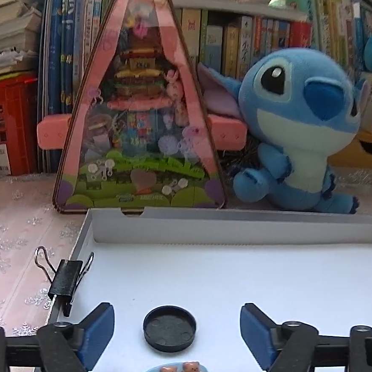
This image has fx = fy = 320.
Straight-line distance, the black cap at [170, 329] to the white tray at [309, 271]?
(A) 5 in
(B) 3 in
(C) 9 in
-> A
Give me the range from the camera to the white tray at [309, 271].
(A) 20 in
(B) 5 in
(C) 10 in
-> C
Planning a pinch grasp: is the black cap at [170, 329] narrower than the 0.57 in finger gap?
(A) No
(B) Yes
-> A
